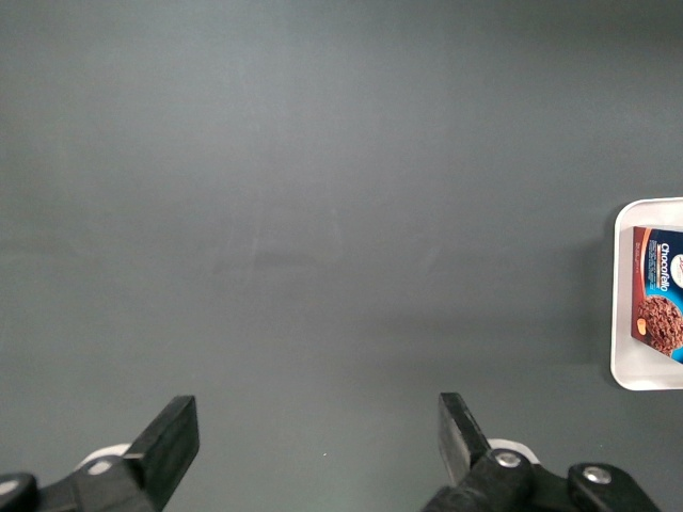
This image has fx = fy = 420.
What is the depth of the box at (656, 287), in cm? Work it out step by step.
Physical span ≈ 14.9 cm
Endpoints: (656, 227), (656, 349)
Span in the image = 349 − 227 = 122 px
Distance from the camera = focal length × physical span / span in the image = 420 × 14.9 / 122 = 51.3 cm
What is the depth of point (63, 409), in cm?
62.2
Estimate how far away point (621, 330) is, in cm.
56.4
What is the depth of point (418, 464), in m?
0.61
